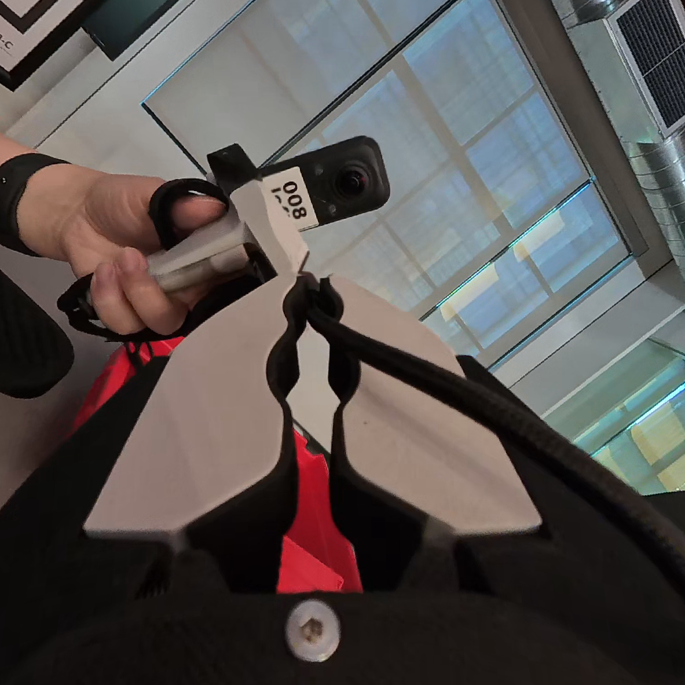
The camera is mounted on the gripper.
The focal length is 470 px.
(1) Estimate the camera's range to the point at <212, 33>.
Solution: ~95.1 in
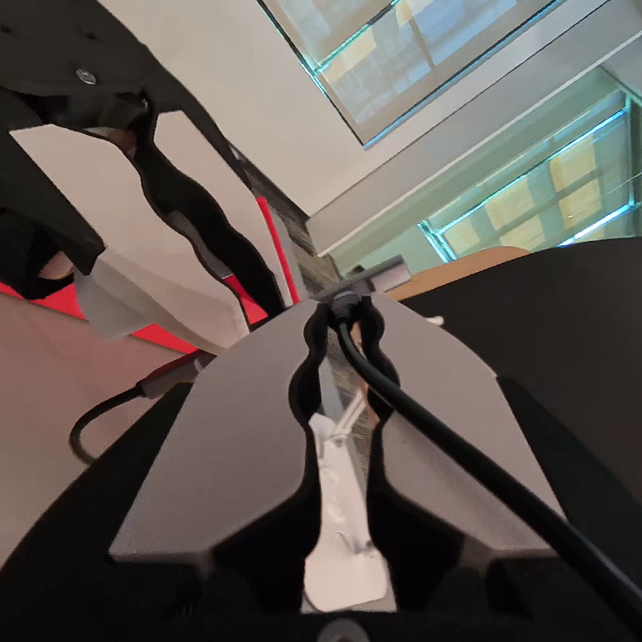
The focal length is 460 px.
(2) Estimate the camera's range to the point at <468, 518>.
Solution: ~2.6 in
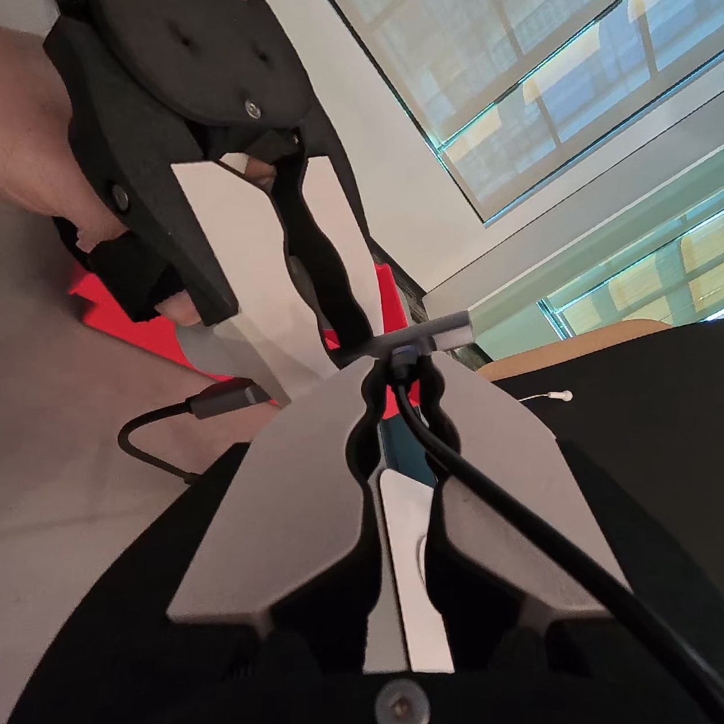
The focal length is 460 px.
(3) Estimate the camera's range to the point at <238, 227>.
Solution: ~5.4 in
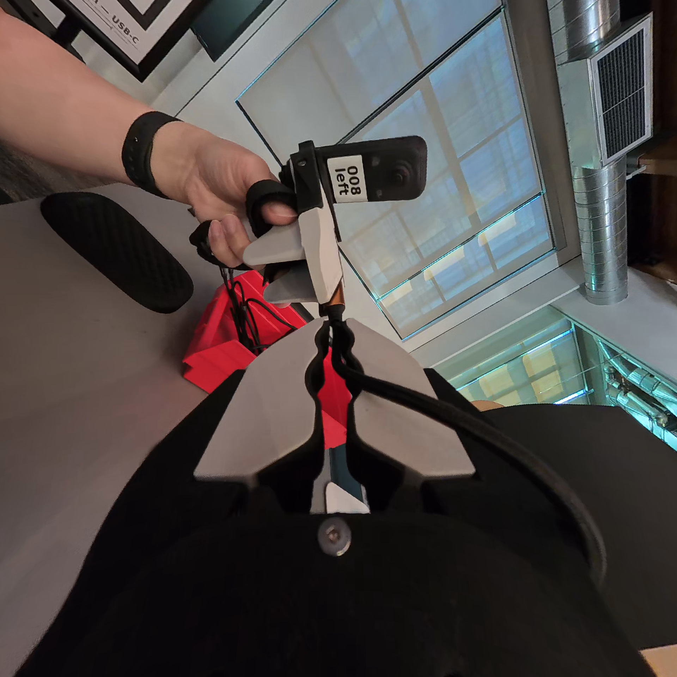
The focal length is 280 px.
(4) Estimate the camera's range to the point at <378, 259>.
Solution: ~124.0 in
